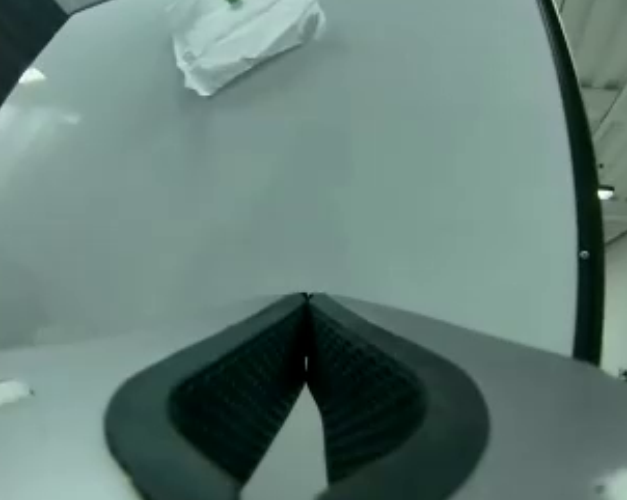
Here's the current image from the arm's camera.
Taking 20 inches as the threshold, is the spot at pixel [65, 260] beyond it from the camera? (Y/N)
N.
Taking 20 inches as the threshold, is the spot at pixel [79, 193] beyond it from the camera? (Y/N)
N.
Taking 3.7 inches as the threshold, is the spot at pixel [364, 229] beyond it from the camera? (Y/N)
Y.
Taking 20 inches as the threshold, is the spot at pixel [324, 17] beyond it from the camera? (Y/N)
N.
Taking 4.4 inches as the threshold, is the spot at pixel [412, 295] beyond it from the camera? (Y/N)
Y.
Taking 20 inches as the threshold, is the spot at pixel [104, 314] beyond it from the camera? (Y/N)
N.
